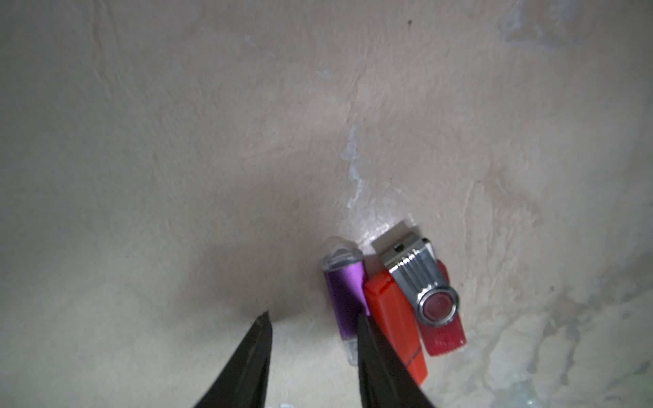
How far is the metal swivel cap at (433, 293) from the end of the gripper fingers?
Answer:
49 mm
